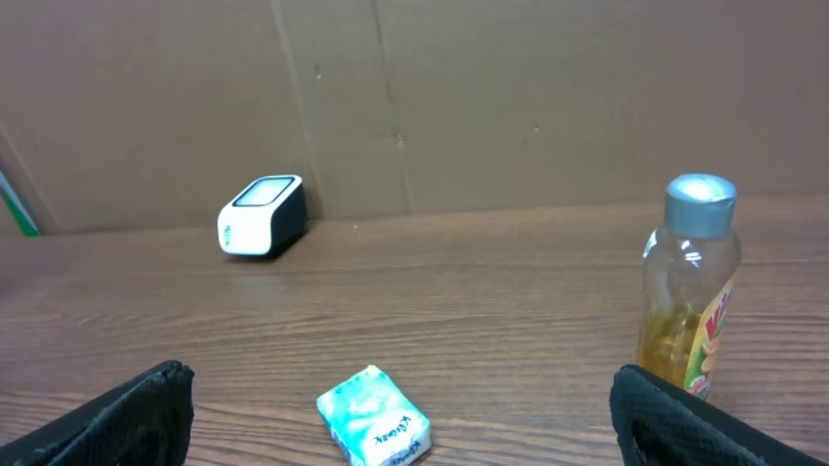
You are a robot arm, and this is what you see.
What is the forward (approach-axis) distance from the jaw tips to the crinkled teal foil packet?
Estimated 12.4 centimeters.
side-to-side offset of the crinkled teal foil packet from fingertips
Best guess: 2.2 centimeters left.
